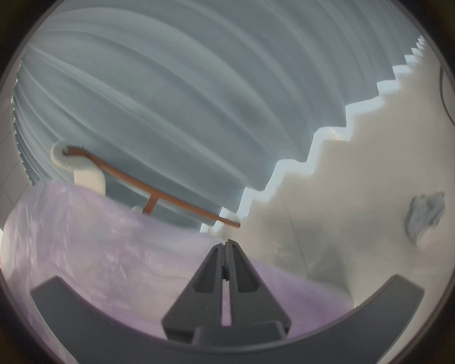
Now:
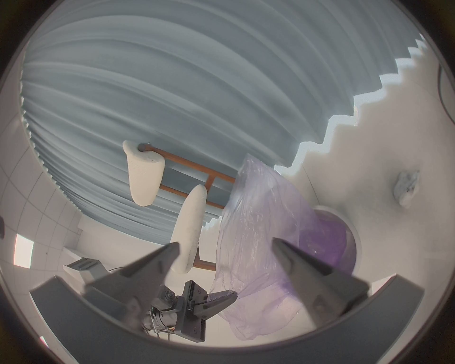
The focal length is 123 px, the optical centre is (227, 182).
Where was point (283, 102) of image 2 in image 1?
[249, 98]
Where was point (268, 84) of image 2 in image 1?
[226, 71]
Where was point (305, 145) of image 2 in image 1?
[283, 164]
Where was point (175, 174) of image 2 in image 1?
[124, 188]
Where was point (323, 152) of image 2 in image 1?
[307, 173]
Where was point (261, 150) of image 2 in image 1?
[222, 167]
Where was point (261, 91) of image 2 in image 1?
[220, 84]
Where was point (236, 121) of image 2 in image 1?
[186, 125]
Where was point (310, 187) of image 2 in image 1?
[287, 220]
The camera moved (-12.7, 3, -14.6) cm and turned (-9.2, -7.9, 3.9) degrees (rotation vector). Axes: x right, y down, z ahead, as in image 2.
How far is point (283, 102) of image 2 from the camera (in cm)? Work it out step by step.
In image 1: (249, 98)
Lens distortion: too large to triangulate
Depth ≈ 37.8 cm
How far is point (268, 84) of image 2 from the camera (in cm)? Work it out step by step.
In image 1: (226, 71)
Lens distortion: too large to triangulate
Depth ≈ 33.1 cm
